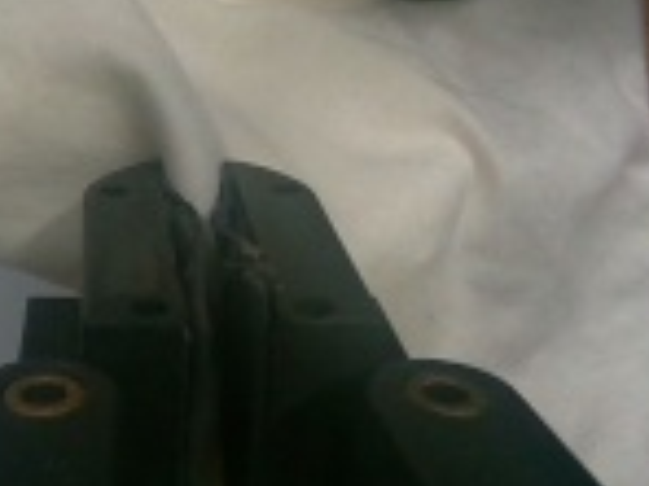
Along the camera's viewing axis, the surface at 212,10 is 13 cm out.
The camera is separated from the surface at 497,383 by 8 cm.
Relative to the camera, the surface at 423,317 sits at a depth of 12 cm.
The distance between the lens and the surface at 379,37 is 13 cm.
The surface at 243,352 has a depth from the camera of 8 cm.
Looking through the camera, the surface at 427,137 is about 12 cm away.
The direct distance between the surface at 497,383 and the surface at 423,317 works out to 4 cm.
